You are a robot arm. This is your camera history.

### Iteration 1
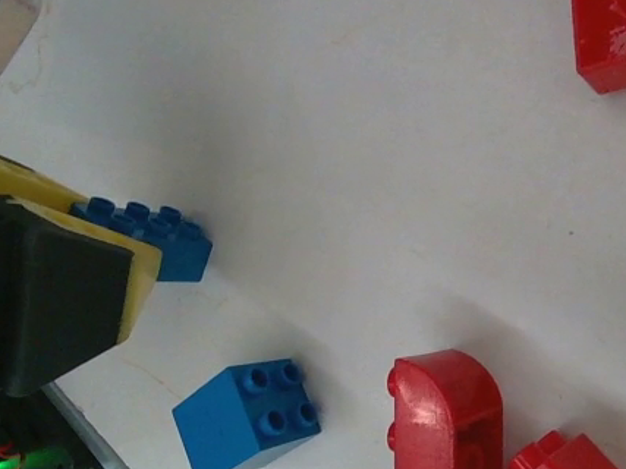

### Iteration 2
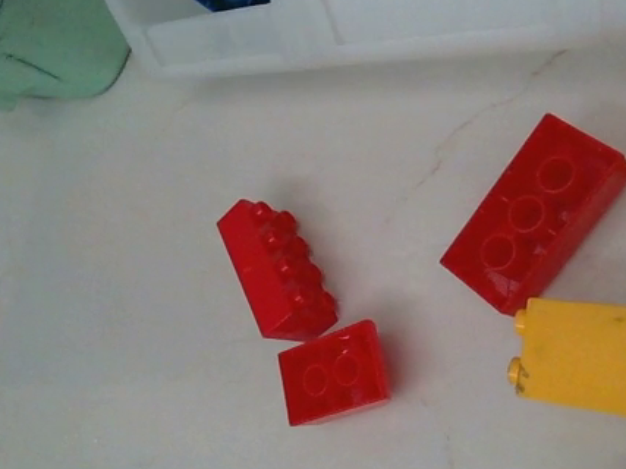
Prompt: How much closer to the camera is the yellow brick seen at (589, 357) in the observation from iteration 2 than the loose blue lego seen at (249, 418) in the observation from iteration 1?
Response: 2.6 centimeters.

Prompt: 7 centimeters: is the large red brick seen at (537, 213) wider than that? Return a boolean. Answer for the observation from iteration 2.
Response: False

